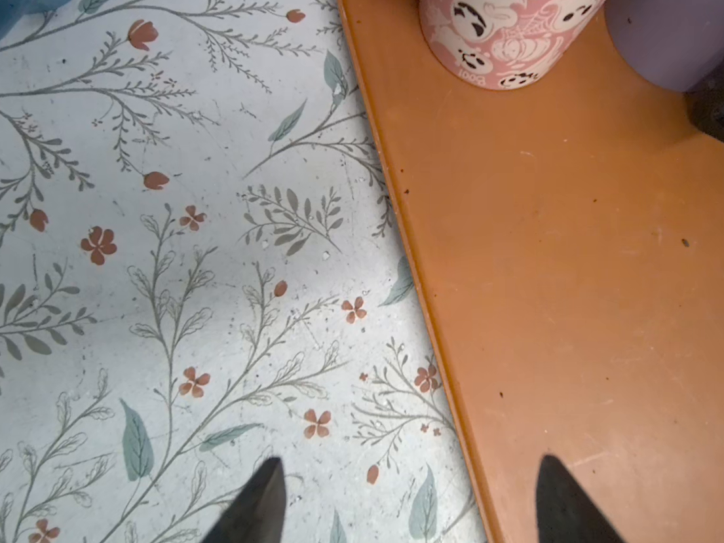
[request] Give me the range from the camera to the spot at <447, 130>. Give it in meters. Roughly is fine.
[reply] 0.23
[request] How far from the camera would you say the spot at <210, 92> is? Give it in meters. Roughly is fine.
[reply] 0.24
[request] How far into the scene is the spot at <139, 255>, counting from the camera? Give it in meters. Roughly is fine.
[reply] 0.23
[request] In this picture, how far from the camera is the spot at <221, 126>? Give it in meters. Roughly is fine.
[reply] 0.24
